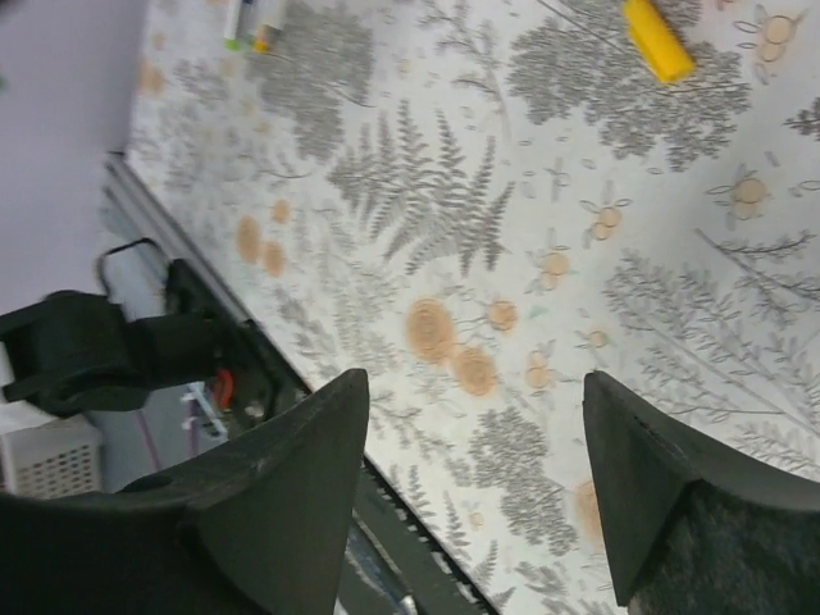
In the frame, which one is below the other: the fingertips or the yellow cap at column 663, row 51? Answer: The fingertips.
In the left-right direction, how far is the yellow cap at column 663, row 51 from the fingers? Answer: 76 mm to the right.
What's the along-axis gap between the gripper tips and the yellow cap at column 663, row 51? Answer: 146 mm.
